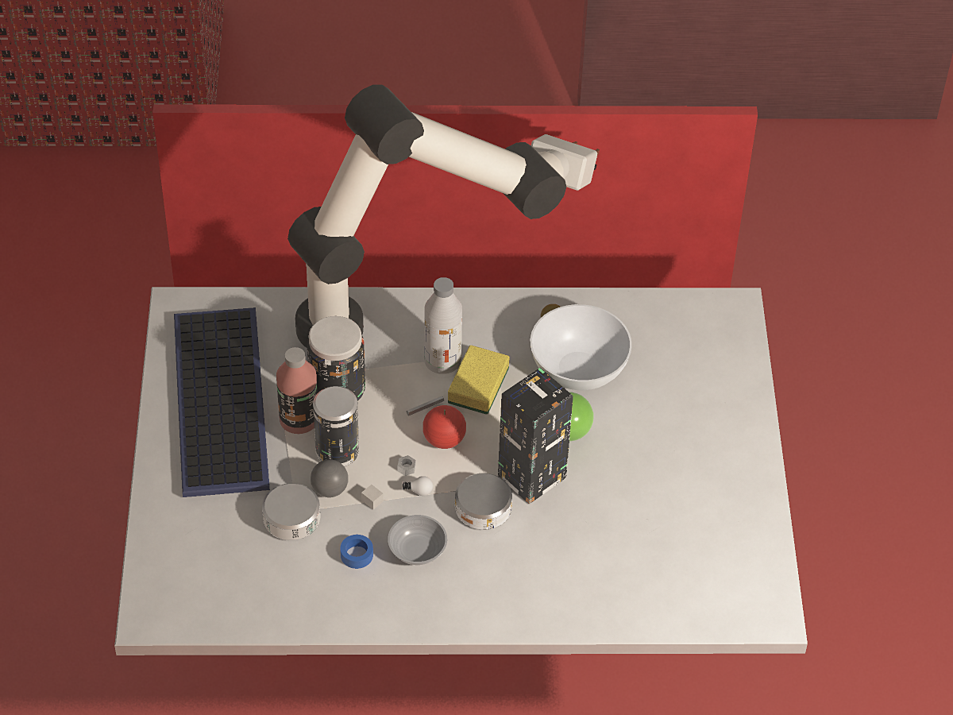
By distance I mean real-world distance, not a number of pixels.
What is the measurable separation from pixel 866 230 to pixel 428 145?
1.76 m

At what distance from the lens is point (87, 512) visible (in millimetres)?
4314

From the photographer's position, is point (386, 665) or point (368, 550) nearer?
point (368, 550)

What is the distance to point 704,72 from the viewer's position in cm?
493.9

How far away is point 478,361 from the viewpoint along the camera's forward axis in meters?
3.51

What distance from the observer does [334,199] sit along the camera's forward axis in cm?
336.5

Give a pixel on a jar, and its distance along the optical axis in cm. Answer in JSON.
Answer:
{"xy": [337, 354], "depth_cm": 338.2}

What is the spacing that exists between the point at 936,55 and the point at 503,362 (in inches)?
71.98

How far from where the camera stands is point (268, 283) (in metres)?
4.06

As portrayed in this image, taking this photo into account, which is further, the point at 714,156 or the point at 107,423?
the point at 107,423

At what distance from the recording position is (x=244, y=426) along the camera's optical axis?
135.16 inches

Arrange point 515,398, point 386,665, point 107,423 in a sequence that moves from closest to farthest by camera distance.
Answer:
point 515,398
point 386,665
point 107,423

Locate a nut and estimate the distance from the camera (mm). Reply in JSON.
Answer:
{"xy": [408, 461], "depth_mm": 3407}

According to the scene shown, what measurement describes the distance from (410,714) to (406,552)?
32.23 inches

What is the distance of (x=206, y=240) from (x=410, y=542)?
90.0 centimetres

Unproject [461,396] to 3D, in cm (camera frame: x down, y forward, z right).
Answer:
(5.9, 346.4, -2.3)

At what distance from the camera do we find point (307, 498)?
3.32 m

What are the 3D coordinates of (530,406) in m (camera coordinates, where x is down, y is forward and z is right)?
(0.070, 3.235, 0.077)

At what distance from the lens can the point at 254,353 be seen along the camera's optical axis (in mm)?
3530
